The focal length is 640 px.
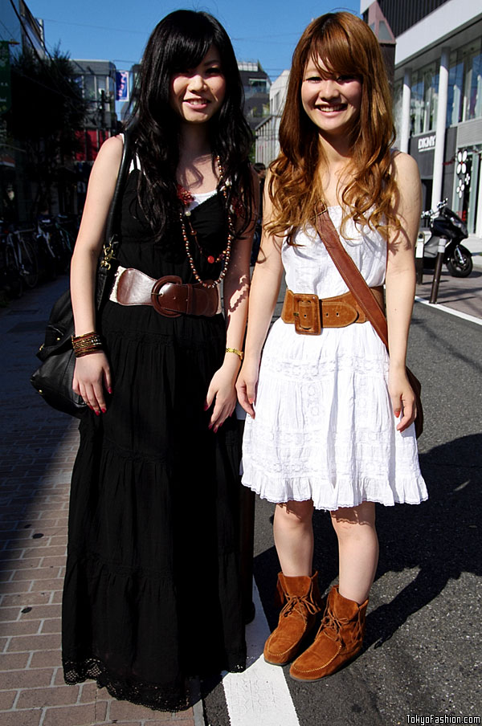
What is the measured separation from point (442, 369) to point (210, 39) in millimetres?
5176

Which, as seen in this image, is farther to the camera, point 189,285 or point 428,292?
point 428,292

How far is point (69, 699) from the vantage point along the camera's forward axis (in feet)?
7.02

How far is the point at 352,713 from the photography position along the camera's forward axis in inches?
83.4

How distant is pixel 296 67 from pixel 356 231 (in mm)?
549

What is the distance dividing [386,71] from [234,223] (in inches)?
25.7

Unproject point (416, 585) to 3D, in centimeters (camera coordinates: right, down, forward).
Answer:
(79, 100, 289)

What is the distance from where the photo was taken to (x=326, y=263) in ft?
6.79

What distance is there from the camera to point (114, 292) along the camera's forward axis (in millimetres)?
2080

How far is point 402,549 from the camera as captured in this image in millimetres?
3164

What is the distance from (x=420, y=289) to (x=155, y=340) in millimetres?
11095

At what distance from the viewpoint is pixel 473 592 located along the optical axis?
2844 millimetres

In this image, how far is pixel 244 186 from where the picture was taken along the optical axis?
7.02ft

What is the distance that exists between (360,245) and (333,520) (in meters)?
0.95

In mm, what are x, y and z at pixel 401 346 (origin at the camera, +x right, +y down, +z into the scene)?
(512, -53, 2059)

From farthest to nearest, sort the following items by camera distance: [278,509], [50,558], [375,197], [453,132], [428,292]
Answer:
1. [453,132]
2. [428,292]
3. [50,558]
4. [278,509]
5. [375,197]

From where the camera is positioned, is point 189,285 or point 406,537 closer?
point 189,285

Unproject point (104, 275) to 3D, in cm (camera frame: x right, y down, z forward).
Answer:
(-44, -28, 205)

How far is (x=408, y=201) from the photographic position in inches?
79.1

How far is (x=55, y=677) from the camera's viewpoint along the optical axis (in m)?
2.25

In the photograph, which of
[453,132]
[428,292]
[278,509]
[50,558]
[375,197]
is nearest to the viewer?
[375,197]

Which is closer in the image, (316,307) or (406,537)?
(316,307)

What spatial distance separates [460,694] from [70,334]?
1.80m
